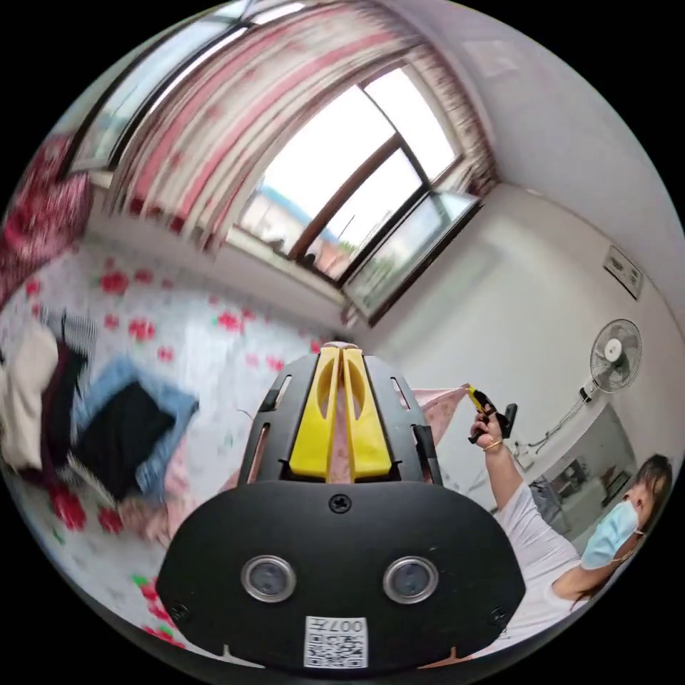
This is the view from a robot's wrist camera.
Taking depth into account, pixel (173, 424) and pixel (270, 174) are 157.1 cm apart.
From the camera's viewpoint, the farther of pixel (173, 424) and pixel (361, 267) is pixel (361, 267).
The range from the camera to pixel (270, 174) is 104.8 cm.
